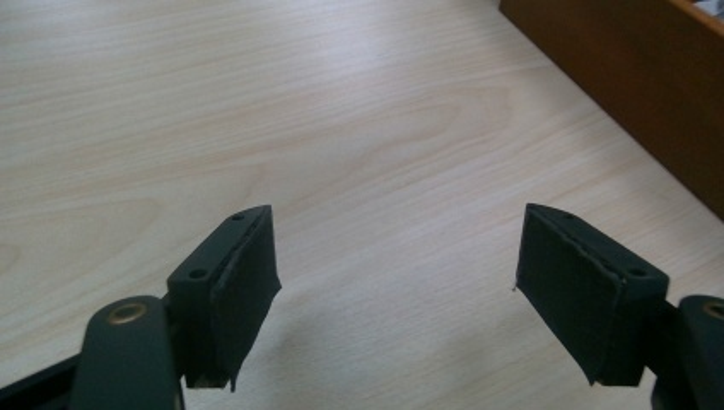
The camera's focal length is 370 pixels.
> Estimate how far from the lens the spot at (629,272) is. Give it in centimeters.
The spot at (629,272) sits about 6.4cm away.
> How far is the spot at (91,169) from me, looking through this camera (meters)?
Roughly 0.153m from the viewpoint.
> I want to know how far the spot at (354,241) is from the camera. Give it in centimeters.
I'd estimate 14.1cm.
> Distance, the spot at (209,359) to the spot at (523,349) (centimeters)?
Just about 10.1cm.
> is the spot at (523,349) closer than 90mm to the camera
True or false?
False.
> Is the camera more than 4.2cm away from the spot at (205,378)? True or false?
True.
